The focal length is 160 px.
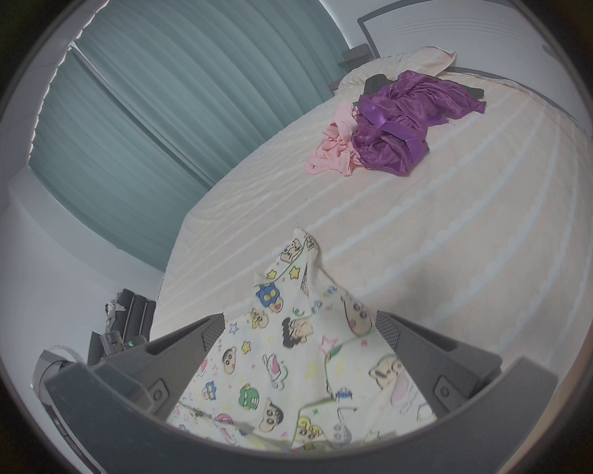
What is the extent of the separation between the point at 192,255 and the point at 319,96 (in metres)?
1.560

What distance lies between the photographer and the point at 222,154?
4.027 ft

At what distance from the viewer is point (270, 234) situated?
1.246ft

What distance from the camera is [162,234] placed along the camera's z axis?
158.0 cm

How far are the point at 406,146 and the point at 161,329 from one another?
943 millimetres

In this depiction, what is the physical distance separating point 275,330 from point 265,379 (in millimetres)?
80

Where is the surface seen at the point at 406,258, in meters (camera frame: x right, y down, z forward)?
(0.149, 0.028, 0.189)

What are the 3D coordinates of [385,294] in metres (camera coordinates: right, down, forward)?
(0.114, 0.072, 0.182)

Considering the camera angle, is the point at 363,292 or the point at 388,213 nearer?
the point at 363,292

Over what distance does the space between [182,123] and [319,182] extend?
1.368 meters

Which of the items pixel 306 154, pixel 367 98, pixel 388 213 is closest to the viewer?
pixel 388 213

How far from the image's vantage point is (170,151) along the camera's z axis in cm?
107.0

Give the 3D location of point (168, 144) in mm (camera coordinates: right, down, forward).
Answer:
(-1078, -785, 998)

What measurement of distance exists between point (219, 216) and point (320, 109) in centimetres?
82.7

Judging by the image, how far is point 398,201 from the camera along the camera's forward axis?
0.237 metres

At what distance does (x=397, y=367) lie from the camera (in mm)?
114

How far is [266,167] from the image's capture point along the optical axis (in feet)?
2.196

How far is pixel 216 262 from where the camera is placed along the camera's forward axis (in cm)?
46.0

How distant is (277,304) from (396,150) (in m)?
0.349

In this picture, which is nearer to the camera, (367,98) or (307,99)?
(367,98)

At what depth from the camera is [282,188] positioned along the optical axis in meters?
0.471

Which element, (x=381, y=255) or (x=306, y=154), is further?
(x=306, y=154)

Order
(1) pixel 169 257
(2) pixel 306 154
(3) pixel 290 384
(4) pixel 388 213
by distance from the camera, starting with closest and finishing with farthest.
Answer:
(3) pixel 290 384 → (4) pixel 388 213 → (2) pixel 306 154 → (1) pixel 169 257
